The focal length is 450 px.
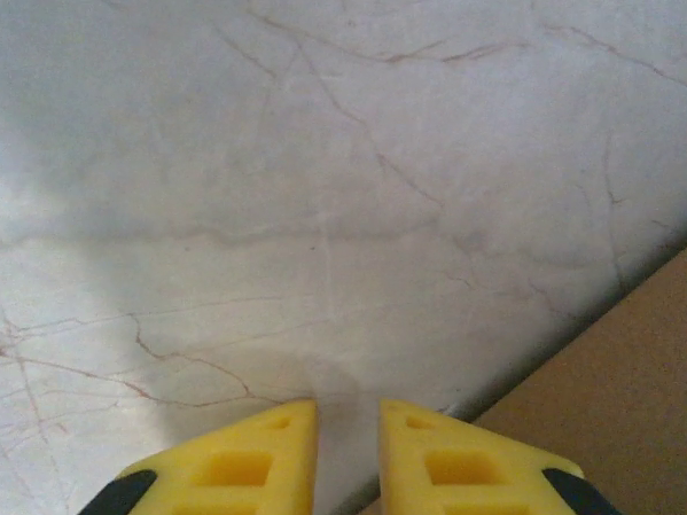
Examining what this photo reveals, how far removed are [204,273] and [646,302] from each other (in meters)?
0.09

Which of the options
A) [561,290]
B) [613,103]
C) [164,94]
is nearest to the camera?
[164,94]

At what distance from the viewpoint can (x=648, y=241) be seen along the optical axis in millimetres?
96

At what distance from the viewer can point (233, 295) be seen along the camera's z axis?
0.235 feet

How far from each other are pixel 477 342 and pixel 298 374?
0.04m

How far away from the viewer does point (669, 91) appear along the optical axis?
76mm

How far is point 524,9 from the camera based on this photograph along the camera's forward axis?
61 millimetres

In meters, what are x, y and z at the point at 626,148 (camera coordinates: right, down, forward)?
(0.051, -0.020, 0.080)

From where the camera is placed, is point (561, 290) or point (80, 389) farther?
point (561, 290)

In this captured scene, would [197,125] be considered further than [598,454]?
No

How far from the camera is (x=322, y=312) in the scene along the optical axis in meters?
0.08

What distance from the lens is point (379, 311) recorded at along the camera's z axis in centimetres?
8.3

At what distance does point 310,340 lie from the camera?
8.1 cm

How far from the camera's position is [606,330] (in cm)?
9.8

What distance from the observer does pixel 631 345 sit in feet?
0.31

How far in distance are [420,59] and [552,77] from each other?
0.075 feet

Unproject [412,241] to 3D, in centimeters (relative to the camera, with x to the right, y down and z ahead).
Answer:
(1.2, -0.3, 7.7)

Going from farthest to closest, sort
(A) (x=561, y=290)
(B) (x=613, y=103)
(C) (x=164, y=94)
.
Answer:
1. (A) (x=561, y=290)
2. (B) (x=613, y=103)
3. (C) (x=164, y=94)

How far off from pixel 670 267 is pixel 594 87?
49 mm

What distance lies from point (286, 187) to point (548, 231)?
0.05m

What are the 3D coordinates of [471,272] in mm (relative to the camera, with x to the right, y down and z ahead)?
(24, 3, 85)

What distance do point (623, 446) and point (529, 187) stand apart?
0.172 feet

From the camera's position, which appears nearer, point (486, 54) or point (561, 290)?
point (486, 54)
